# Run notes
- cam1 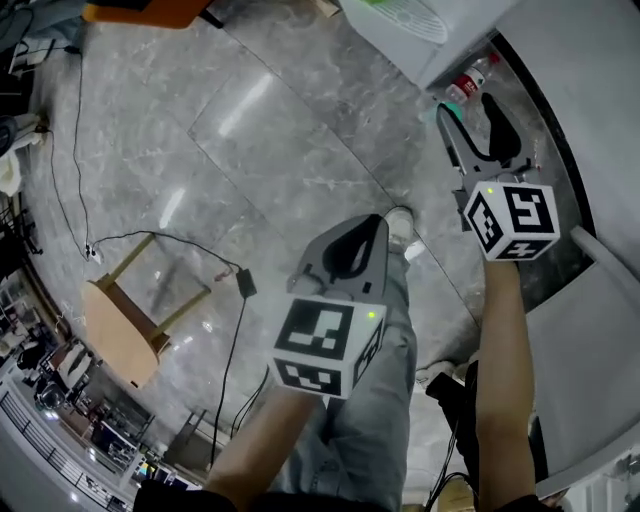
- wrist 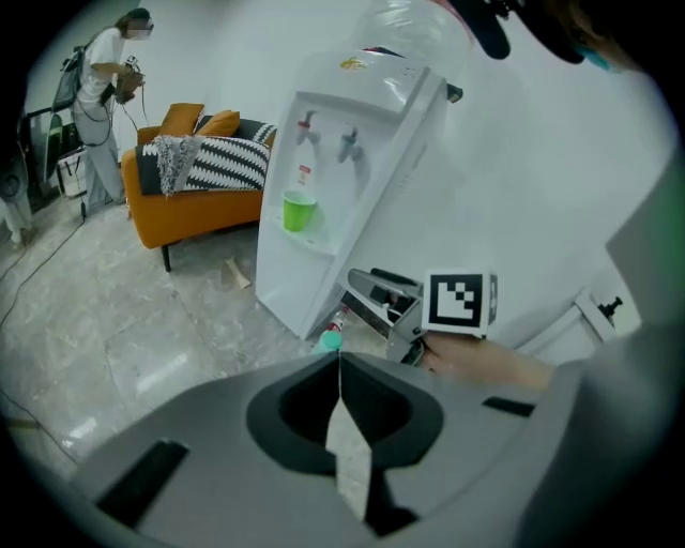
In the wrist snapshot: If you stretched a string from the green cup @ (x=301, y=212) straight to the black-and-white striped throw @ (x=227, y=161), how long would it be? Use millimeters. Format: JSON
{"value_mm": 495}

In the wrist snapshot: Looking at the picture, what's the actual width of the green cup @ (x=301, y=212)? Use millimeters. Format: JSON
{"value_mm": 65}

